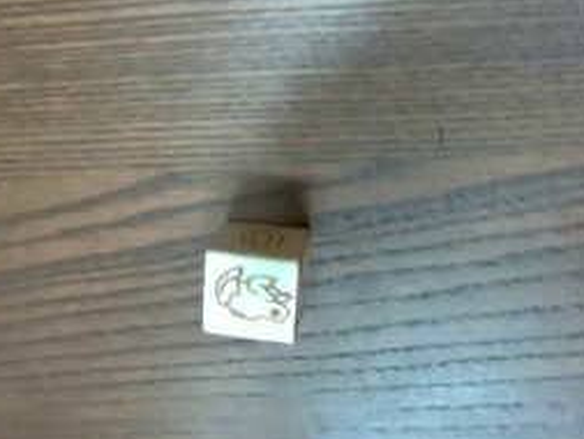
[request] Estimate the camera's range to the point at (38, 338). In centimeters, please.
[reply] About 29.4 centimeters
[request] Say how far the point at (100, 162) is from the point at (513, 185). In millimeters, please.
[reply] About 142 millimeters
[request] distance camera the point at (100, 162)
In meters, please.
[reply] About 0.266 meters
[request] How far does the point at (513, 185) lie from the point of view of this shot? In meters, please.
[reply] About 0.248 meters
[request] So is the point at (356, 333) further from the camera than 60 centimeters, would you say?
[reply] No
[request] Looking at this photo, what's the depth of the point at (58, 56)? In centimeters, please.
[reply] About 25.6 centimeters
